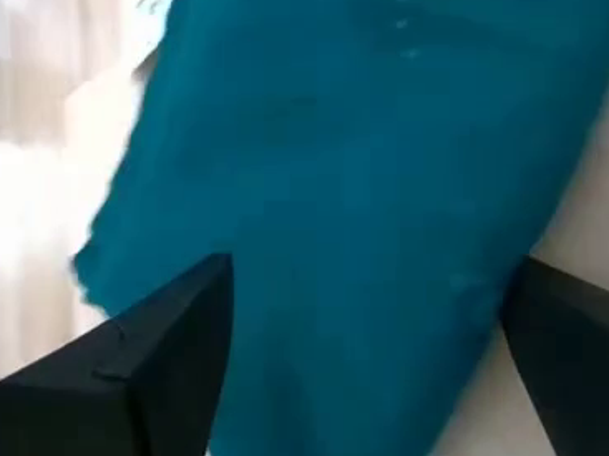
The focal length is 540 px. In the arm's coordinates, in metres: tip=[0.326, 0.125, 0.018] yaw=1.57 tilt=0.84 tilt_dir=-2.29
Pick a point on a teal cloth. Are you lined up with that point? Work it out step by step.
Teal cloth: at (367, 150)
Spot straight below the gripper: (370, 275)
Offset right in the image ≈ 0.001 m
Offset up in the image ≈ 0.025 m
Image right, in the arm's axes = (cos(yaw), sin(yaw)) = (cos(1.57), sin(1.57)) = (0.001, 1.000)
Image up, in the arm's axes = (-sin(yaw), cos(yaw)) = (-1.000, 0.001)
Move = offset right × image right + offset up × image up = 0.001 × (0.001, 1.000) + 0.025 × (-1.000, 0.001) = (-0.025, 0.001) m
Goal = tip + move = (0.326, 0.125) + (-0.025, 0.001) = (0.301, 0.126) m
Length of the move = √((-0.025)² + 0.001²) = 0.025 m
Lined up (within 0.02 m)? 0.025 ≥ 0.02, so no
